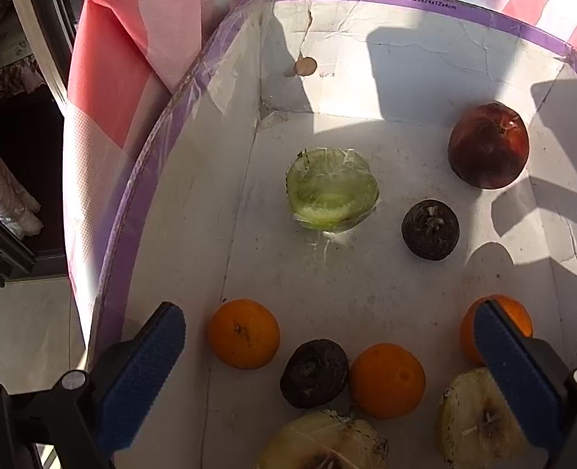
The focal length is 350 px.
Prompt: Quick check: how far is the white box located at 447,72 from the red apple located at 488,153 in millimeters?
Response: 74

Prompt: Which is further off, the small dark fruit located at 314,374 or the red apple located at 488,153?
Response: red apple

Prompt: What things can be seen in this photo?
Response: Orange fruits, dark round fruits, a dark red fruit, a pale green cabbage-like item, pale yellowish items, a white box with purple edges, striped cloth, gripper fingers

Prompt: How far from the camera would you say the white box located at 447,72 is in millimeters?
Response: 231

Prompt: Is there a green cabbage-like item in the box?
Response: Yes, there is a pale green cabbage-like item in the box.

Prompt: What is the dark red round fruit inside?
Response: A white box with purple edges

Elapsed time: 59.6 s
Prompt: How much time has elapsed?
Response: 59.6 s

